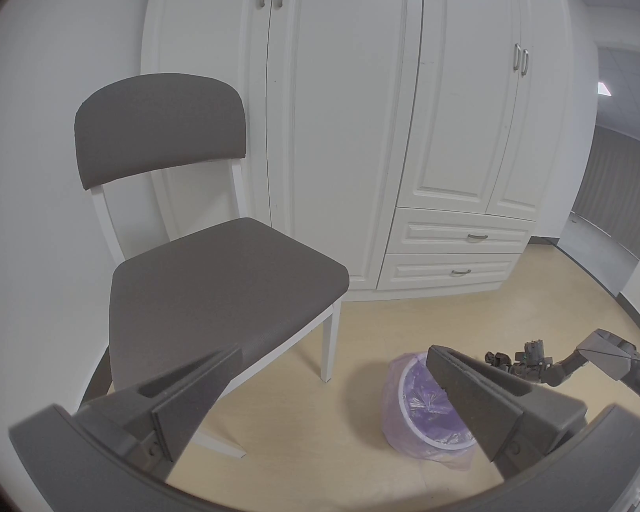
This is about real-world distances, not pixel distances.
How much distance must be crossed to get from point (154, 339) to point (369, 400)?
58.4 centimetres

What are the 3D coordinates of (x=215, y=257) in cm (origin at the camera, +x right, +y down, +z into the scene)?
(-20.3, 0.3, 37.3)

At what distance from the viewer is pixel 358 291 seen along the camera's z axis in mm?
849

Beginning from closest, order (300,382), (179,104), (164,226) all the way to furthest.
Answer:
(179,104) → (300,382) → (164,226)

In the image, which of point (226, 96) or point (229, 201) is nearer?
point (226, 96)

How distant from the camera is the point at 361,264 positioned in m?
0.76

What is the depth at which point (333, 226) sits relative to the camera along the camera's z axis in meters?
0.66

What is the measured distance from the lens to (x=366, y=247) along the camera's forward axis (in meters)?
0.71

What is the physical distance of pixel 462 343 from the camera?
26.42 inches

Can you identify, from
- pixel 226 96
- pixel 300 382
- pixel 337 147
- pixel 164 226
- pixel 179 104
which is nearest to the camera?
pixel 179 104

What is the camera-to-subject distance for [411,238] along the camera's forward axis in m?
0.69

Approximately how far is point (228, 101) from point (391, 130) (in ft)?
1.42

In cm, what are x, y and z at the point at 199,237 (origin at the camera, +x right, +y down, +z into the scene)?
(-27.7, -4.0, 43.2)

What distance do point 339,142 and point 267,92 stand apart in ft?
0.78

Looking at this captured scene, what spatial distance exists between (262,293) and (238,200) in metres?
0.35

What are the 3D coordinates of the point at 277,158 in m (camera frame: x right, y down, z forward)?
(-0.121, -0.272, 0.532)

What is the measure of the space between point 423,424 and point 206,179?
900mm

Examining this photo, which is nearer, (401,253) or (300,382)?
(300,382)

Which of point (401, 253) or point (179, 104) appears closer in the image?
point (179, 104)

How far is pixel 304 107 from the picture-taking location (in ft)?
1.49

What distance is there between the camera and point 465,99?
0.42m

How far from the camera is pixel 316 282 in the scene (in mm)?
328

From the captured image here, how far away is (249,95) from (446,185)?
655mm
